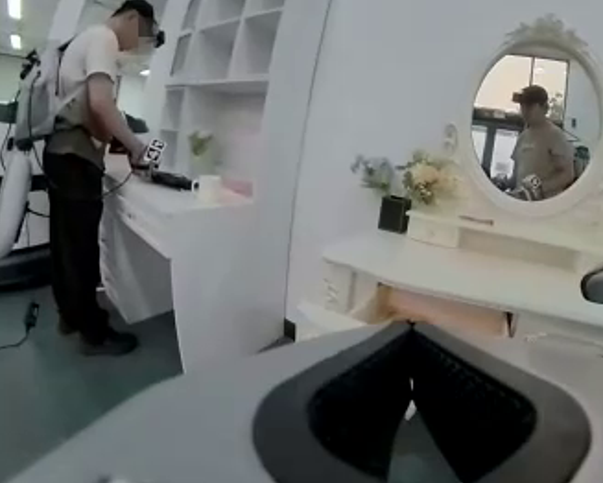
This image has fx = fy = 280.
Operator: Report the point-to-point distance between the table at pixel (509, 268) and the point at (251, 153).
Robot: About 1.37 m
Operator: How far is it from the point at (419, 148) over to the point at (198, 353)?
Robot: About 1.27 m
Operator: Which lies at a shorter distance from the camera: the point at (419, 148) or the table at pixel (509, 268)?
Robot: The table at pixel (509, 268)
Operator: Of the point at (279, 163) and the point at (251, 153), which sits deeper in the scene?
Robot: The point at (251, 153)
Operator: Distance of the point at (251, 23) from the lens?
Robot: About 1.17 m
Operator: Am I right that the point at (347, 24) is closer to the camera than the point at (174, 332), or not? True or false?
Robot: True
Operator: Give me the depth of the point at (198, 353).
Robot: About 1.27 m
